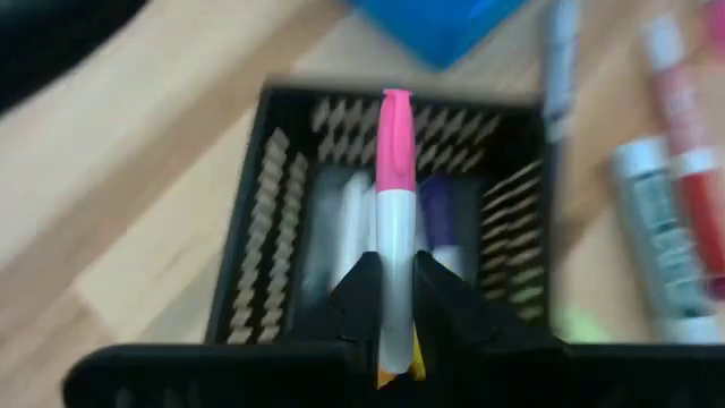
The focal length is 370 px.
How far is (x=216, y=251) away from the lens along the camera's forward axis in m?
0.18

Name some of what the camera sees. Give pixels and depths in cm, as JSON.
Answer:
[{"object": "white barrel", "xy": [394, 245], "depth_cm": 10.3}, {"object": "pink cap", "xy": [395, 135], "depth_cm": 11.1}, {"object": "pink-capped white marker", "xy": [394, 170], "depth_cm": 10.8}, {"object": "small black perforated tray", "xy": [283, 194], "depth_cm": 15.9}]

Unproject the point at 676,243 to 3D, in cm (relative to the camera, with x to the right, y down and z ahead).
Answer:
(13.7, 1.6, 15.9)

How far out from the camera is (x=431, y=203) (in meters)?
0.17

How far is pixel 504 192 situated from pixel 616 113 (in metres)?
0.09

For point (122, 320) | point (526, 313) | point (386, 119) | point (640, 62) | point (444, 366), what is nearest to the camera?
point (444, 366)

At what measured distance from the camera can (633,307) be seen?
0.17 m

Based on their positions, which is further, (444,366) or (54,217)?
(54,217)

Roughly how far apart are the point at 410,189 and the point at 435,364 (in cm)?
4.8

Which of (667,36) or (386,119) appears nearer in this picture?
(386,119)

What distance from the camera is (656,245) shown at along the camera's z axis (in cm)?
16.4

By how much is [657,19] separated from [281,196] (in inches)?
9.09

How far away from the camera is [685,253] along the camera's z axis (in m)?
0.16

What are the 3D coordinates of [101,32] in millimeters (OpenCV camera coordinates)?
(-156, -104, 215)

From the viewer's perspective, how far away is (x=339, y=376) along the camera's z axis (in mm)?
36

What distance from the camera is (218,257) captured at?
0.18 meters

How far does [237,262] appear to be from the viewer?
13.0 centimetres

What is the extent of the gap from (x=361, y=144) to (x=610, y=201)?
127mm
